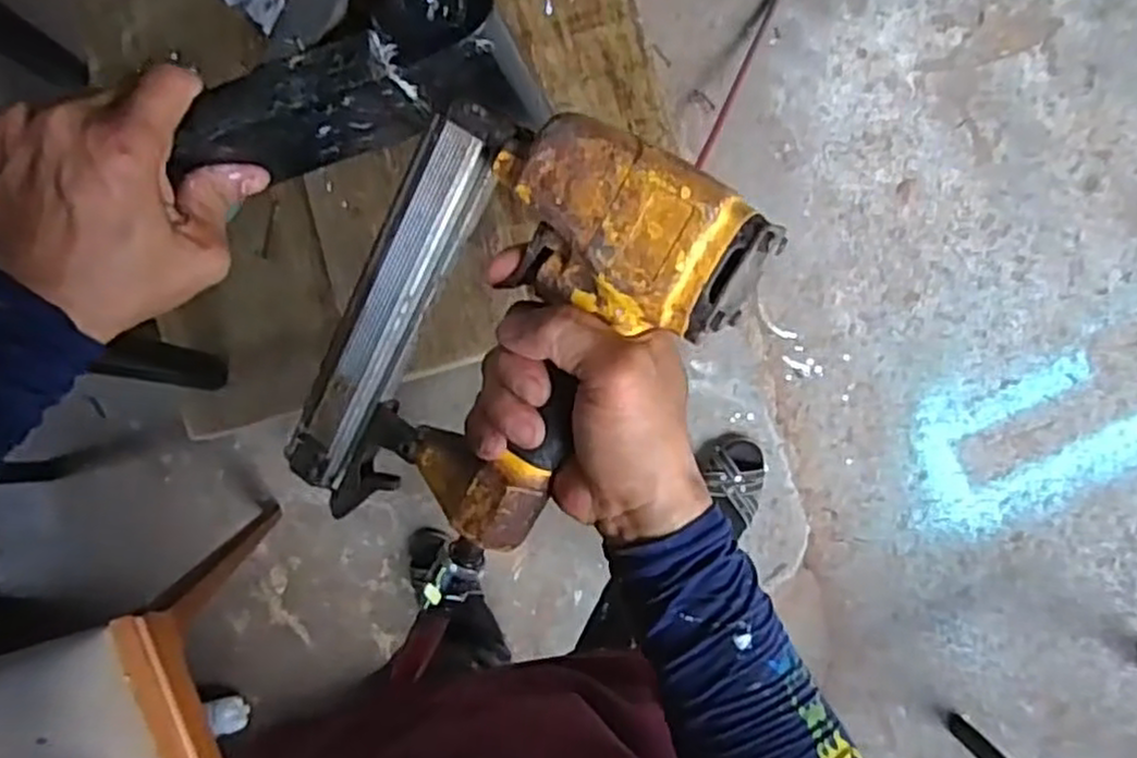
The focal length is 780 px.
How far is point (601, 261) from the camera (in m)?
0.31
